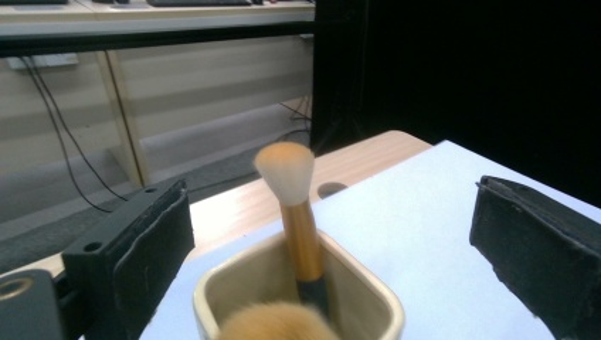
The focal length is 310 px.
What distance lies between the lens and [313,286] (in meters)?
0.171

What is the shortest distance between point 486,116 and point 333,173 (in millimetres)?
826

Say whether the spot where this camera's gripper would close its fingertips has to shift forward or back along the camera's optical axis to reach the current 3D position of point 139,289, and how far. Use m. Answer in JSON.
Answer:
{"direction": "back", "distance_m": 0.045}

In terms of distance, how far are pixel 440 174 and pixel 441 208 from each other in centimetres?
8.1

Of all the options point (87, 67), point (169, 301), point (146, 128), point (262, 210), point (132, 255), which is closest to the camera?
point (132, 255)

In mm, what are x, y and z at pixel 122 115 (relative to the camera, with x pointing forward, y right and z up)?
(1190, -690, 211)

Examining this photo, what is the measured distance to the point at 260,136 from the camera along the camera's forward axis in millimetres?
1872

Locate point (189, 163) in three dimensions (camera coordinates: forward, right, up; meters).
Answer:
(1.606, -0.578, 0.031)

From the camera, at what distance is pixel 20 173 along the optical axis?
3.738 ft

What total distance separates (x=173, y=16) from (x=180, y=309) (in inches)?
45.88

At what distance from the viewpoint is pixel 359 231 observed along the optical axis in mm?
337

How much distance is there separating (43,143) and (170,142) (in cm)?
52.9

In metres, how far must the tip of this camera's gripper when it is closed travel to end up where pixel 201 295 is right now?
0.082

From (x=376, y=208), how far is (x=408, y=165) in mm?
127

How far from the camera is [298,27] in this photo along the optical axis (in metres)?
1.082

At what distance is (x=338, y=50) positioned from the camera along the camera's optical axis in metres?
1.261

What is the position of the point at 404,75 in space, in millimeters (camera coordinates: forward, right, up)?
(1237, 425, 380)

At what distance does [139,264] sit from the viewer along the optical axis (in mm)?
68

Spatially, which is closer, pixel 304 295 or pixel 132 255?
pixel 132 255

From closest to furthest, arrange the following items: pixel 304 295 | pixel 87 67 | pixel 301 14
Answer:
1. pixel 304 295
2. pixel 87 67
3. pixel 301 14

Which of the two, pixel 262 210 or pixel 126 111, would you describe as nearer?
pixel 262 210

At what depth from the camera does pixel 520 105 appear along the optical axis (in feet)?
3.057

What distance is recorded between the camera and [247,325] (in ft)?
0.238

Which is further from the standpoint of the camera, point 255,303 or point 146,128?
point 146,128

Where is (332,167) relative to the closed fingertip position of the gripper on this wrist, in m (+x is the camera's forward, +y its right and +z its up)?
(0.363, 0.040, 0.009)

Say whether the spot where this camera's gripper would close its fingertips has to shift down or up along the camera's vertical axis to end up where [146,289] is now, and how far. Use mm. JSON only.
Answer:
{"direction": "down", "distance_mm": 21}

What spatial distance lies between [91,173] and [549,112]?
1680 millimetres
